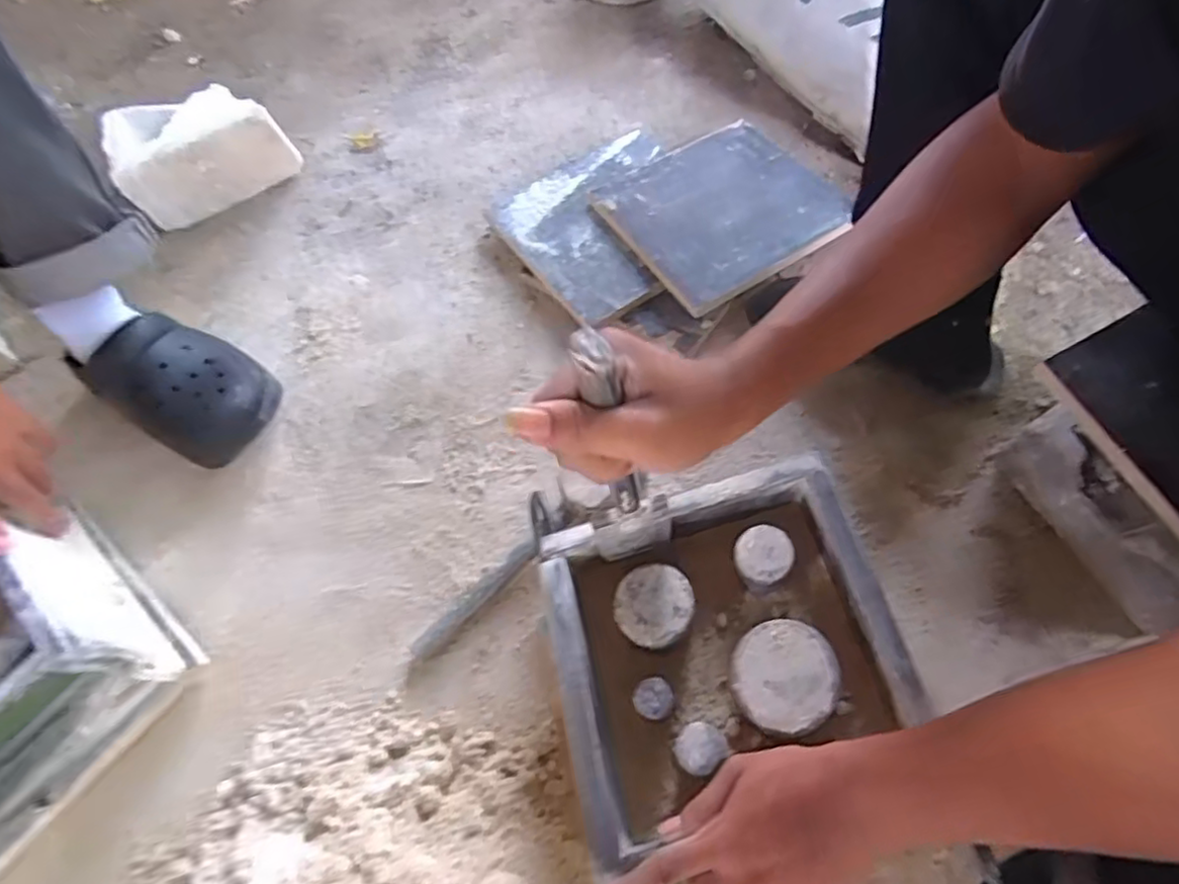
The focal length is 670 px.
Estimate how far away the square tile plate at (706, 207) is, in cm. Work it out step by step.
Opposite edges: (651, 274), (824, 176)
Actual size ~ 25.1 cm
Size in pixels = sqrt((824 - 651)**2 + (274 - 176)**2) = 199 px
Distance = focal length * actual size / size in pixels = 670 * 25.1 / 199 = 84.5 cm
